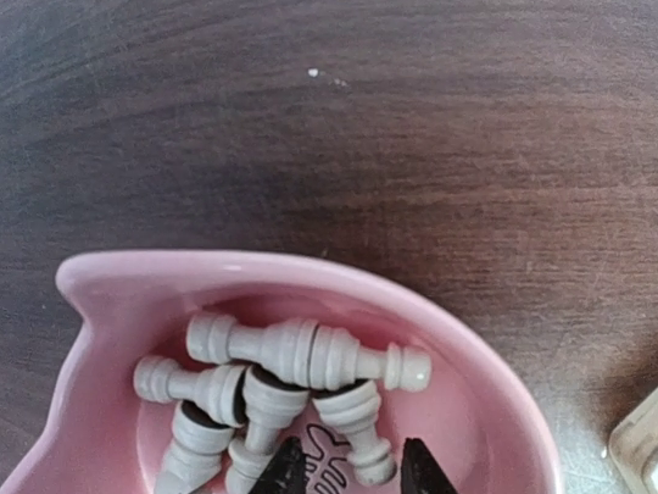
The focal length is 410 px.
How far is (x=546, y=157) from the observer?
0.107 metres

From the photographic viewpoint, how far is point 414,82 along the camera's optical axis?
114 mm

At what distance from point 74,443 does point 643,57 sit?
0.699 feet

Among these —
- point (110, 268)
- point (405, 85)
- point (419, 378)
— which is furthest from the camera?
point (405, 85)

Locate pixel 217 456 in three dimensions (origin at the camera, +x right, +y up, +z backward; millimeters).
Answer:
(-30, -56, -97)

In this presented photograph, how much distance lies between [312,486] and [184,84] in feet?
0.434

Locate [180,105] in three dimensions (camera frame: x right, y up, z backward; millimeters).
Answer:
(-50, 47, -126)

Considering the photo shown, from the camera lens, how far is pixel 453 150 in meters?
0.112

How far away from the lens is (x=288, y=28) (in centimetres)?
12.1

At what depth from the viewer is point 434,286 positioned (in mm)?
111

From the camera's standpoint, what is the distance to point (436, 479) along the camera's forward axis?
0.230 ft

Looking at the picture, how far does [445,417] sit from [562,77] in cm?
10.8

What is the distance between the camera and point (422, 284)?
111mm

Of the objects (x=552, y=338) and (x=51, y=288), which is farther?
(x=51, y=288)

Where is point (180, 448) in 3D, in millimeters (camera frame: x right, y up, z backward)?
(-40, -53, -96)

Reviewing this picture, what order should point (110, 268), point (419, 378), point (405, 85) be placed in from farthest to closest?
point (405, 85)
point (419, 378)
point (110, 268)

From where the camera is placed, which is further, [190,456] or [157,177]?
[157,177]

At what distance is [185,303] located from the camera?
89mm

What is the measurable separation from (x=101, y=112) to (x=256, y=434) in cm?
12.2

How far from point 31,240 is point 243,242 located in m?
0.094

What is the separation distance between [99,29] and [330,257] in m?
0.134

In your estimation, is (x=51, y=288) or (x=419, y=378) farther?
(x=51, y=288)

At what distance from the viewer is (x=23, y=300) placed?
0.133 meters
